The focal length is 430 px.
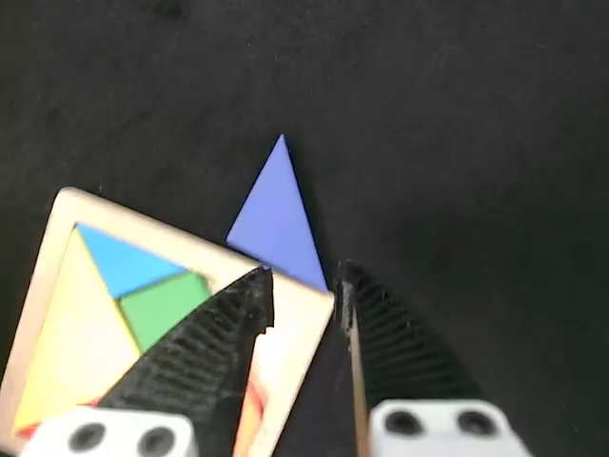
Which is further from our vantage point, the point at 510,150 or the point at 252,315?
the point at 510,150

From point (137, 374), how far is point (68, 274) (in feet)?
0.374

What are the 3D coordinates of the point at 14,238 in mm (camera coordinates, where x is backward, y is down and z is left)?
(-183, 7, 120)

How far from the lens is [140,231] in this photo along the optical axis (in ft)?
0.590

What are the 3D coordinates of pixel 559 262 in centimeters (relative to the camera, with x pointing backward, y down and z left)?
(-19.1, 1.8, -11.5)

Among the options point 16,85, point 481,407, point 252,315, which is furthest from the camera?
point 16,85

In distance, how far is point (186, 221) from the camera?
0.602 feet

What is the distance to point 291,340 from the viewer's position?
0.619 ft

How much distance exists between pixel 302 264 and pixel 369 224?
0.034m

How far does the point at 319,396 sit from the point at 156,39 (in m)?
0.167

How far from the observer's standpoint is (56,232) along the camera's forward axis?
179mm

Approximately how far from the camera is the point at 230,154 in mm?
180

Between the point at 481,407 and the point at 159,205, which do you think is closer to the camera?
the point at 481,407

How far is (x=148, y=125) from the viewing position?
0.583 feet

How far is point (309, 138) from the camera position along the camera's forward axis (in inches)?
7.09

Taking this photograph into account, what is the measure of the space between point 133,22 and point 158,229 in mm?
83

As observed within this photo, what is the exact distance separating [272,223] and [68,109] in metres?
0.095

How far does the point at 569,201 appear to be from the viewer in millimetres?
187

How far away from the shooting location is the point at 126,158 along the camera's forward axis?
179 millimetres

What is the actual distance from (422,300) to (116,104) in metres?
0.153

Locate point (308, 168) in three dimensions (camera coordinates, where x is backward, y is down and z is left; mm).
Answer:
(-182, -22, -4)

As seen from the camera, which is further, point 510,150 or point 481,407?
point 510,150

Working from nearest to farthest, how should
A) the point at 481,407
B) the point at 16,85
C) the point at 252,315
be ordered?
1. the point at 481,407
2. the point at 252,315
3. the point at 16,85
